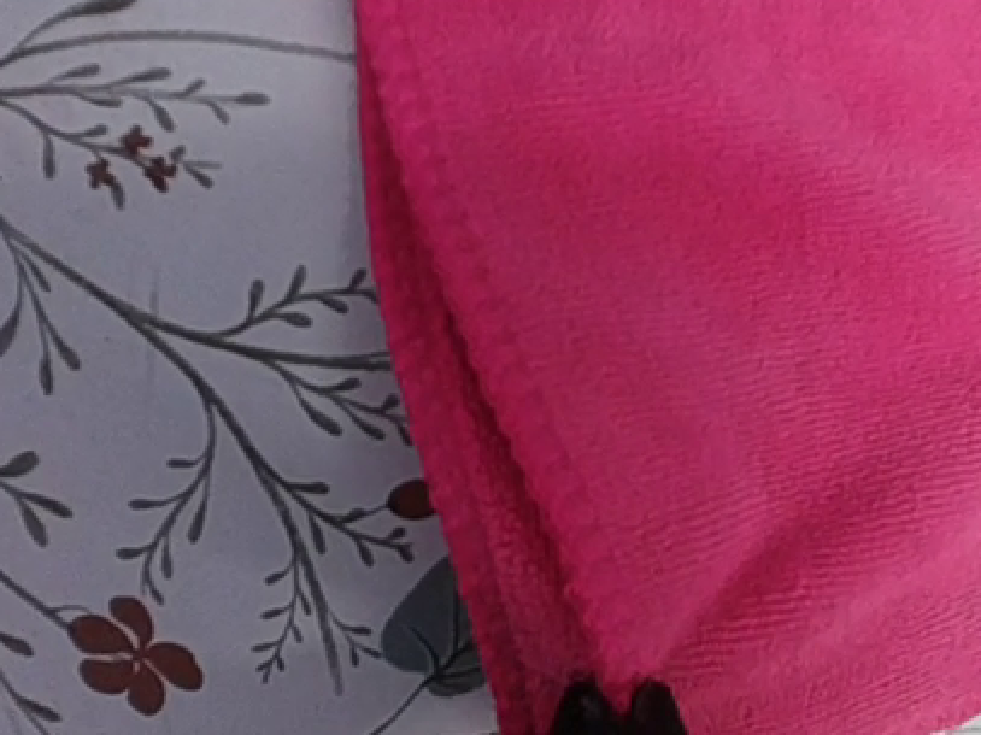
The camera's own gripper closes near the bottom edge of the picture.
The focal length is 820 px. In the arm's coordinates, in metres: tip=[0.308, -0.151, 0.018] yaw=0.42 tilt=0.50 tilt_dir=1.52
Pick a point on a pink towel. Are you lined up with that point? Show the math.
Pink towel: pixel (880, 215)
Going straight down, the gripper lands at: (589, 662)
Gap right in the picture ≈ 0.041 m
Gap up in the picture ≈ 0.064 m
Picture right, in the arm's axes = (cos(yaw), sin(yaw)) = (cos(0.42), sin(0.42)) = (0.913, 0.408)
Picture up, in the arm's axes = (-sin(yaw), cos(yaw)) = (-0.408, 0.913)
Move = gap right × picture right + gap up × picture up = 0.041 × (0.913, 0.408) + 0.064 × (-0.408, 0.913) = (0.011, 0.075) m
New position = tip + move = (0.308, -0.151) + (0.011, 0.075) = (0.319, -0.076) m
Distance to move = √(0.011² + 0.075²) = 0.076 m
Lined up (within 0.02 m)? 0.076 ≥ 0.02, so no
